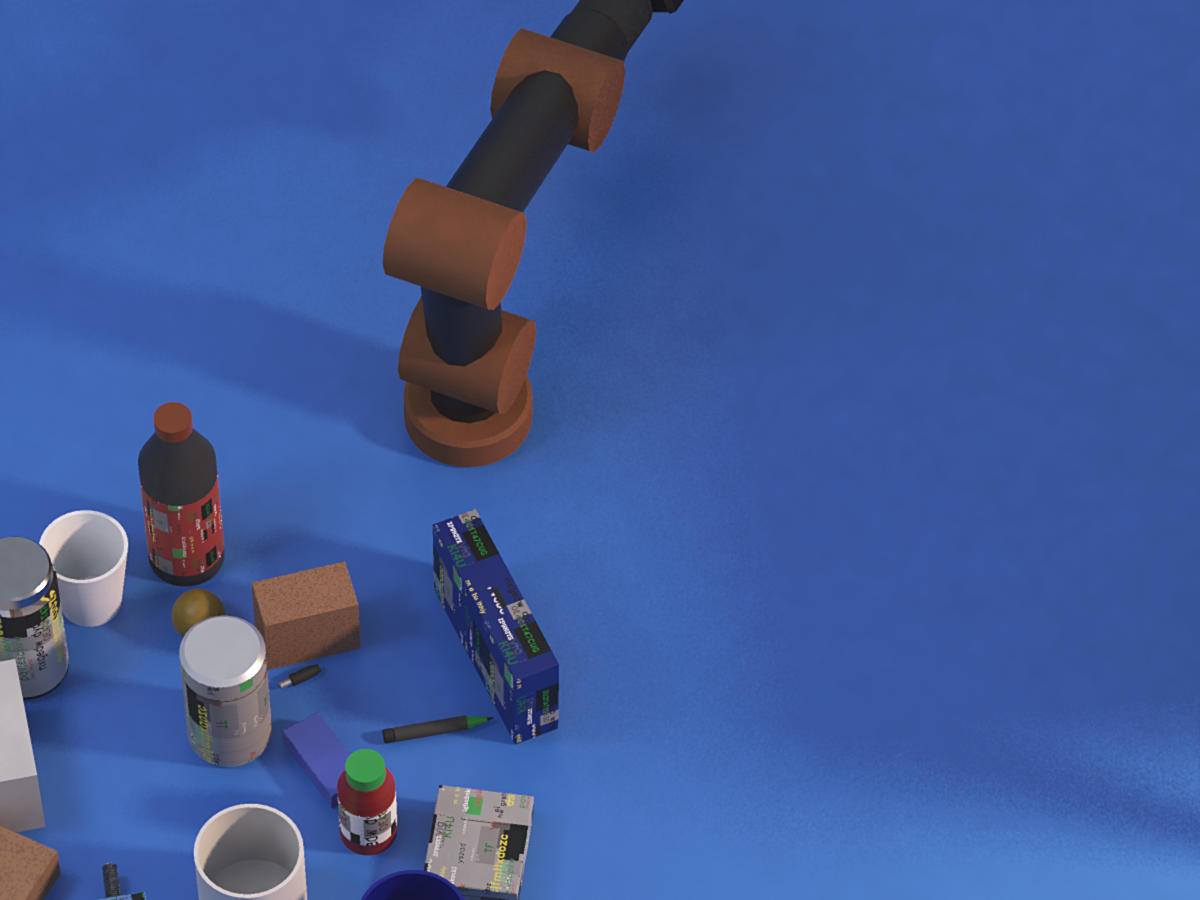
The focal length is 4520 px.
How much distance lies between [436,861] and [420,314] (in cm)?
46.1

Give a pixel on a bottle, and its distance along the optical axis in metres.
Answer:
(367, 804), 3.439 metres

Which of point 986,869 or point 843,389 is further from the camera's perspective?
point 843,389

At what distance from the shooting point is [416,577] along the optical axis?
364.9 centimetres

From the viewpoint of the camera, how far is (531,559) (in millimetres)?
3661

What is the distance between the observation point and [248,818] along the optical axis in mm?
3437

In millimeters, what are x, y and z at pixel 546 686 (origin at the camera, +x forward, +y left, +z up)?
(3508, 42, -184)

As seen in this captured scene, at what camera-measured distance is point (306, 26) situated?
399.5 cm

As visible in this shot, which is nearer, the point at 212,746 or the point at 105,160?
the point at 212,746

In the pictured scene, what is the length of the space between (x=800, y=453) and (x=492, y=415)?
25.7 cm

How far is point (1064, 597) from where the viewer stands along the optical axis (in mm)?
3647

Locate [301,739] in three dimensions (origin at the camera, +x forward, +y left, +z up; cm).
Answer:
(353.2, 23.3, -22.6)

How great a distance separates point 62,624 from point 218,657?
0.15 meters

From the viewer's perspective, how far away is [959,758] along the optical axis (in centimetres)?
355.5

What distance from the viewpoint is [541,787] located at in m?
3.53

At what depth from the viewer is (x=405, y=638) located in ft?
11.86

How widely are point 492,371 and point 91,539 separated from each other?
34.7cm
